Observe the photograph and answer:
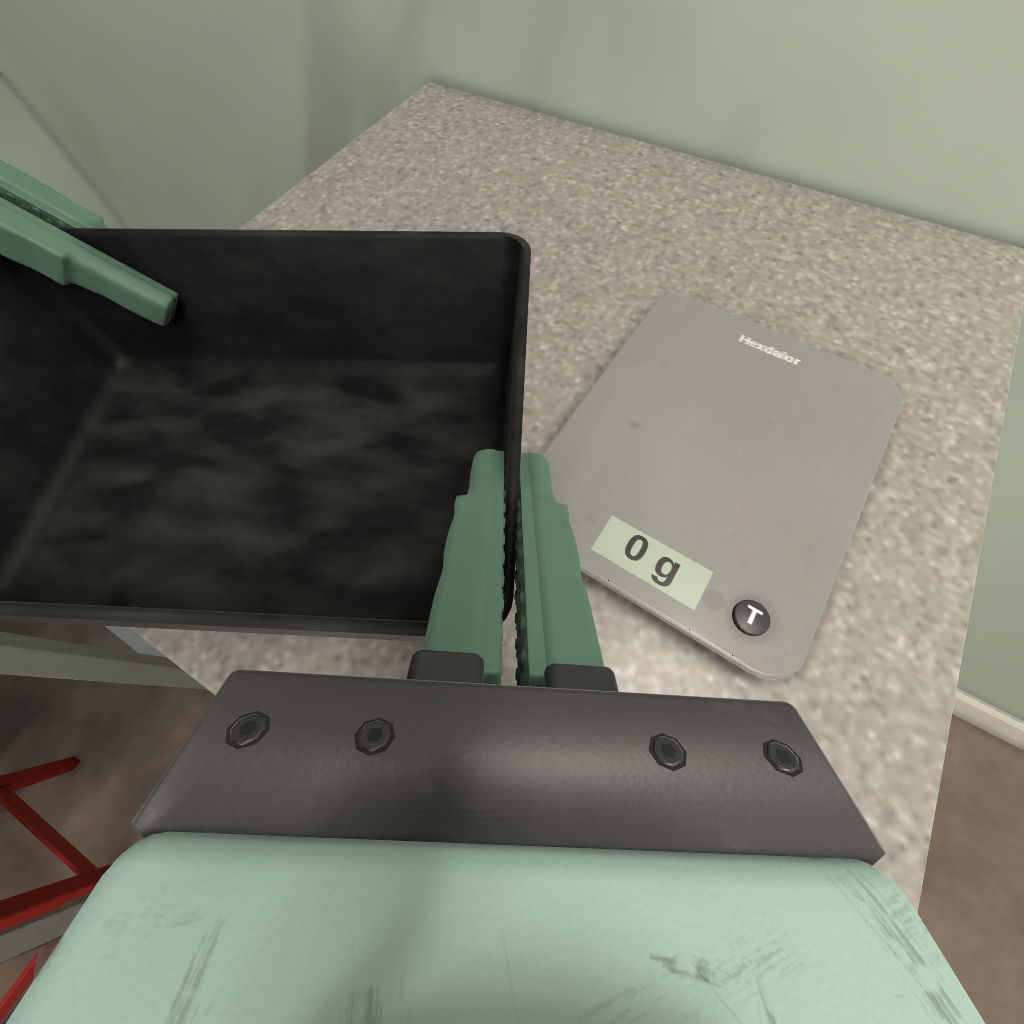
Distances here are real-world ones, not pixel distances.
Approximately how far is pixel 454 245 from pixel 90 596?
8.92 inches

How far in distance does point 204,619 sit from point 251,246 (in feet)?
0.554

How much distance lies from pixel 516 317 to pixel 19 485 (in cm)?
24.8

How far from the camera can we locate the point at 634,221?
0.381 meters

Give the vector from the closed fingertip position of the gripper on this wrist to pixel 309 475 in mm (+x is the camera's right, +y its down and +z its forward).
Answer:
(-102, -3, 55)

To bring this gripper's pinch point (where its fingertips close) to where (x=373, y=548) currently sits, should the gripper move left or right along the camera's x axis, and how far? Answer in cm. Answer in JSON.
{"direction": "left", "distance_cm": 6.4}

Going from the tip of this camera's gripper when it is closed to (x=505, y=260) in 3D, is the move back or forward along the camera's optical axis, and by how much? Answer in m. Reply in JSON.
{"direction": "forward", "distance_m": 0.028}

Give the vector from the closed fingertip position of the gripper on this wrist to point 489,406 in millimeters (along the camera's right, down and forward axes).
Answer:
(-11, -42, 70)

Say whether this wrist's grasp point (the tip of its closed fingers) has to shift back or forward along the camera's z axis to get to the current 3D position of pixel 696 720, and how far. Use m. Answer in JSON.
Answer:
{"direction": "back", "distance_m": 0.107}

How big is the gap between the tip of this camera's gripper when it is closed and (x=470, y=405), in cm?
8.5

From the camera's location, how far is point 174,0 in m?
0.582

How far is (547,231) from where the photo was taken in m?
0.379

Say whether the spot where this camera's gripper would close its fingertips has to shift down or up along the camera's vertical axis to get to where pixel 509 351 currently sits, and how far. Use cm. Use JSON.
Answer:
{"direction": "up", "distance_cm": 6.9}

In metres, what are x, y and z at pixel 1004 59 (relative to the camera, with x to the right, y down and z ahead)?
(0.328, -0.301, 0.292)

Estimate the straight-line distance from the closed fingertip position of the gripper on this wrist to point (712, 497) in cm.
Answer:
14.1

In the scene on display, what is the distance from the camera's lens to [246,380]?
249 mm

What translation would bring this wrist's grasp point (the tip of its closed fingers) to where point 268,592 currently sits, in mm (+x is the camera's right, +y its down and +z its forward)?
(-109, 52, 30)

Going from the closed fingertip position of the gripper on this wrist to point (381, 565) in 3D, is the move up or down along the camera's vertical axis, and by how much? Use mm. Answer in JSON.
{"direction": "down", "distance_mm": 40}

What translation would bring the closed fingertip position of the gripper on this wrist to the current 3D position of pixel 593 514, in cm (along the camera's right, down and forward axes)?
(4.7, 1.7, 8.0)

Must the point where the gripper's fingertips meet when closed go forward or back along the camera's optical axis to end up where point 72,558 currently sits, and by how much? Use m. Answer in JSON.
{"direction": "forward", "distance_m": 0.039}
